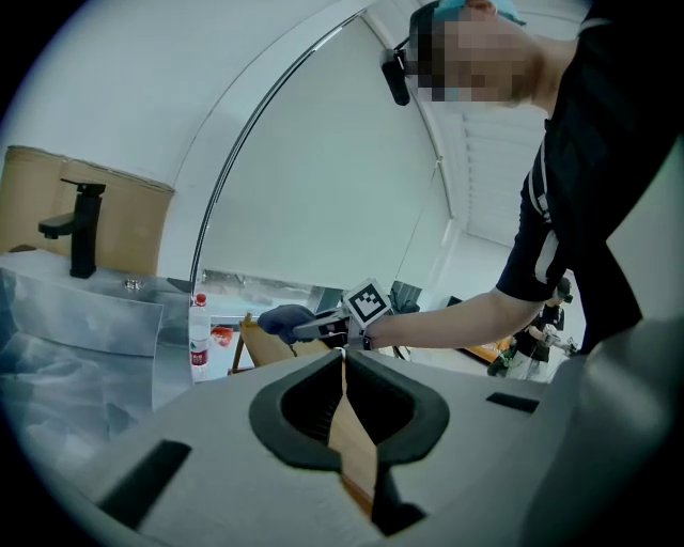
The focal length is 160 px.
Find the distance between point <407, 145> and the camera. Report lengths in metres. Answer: 1.15
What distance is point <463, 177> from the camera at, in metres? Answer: 2.03
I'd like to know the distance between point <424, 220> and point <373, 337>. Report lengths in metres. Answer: 2.15
